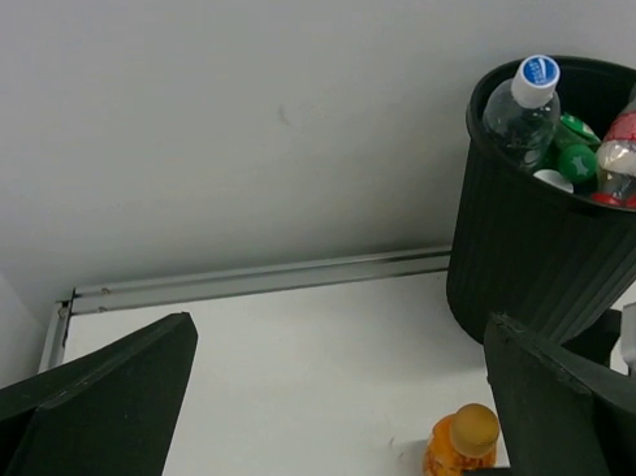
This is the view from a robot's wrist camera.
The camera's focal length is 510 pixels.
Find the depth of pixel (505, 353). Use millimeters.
roughly 124mm

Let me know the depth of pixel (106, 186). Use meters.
roughly 0.61m

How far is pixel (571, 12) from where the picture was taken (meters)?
roughly 0.53m

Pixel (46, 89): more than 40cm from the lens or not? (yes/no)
yes

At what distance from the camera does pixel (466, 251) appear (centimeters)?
roughly 54cm

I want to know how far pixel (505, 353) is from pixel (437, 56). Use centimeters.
roughly 48cm

